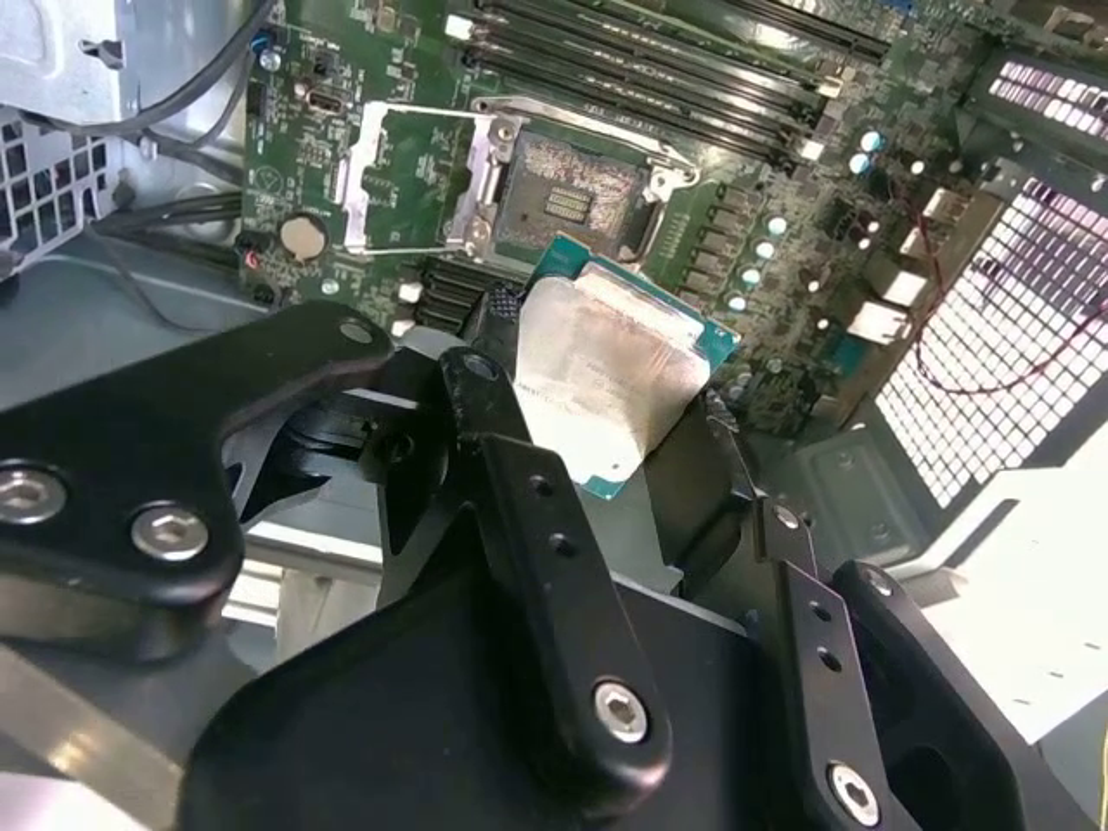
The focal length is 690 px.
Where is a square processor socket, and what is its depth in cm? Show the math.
Position in the image: (575, 191)
Edge pixels: (503, 189), (640, 227)
Apparent size = √((640 - 503)² + (227 - 189)²) = 142 px
Actual size ≈ 6.4 cm
Depth = focal length · actual size / apparent size = 690 · 6.4 / 142 = 31.1 cm
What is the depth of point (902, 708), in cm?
9.6
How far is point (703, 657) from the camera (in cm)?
8.3
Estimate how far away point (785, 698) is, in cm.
7.5
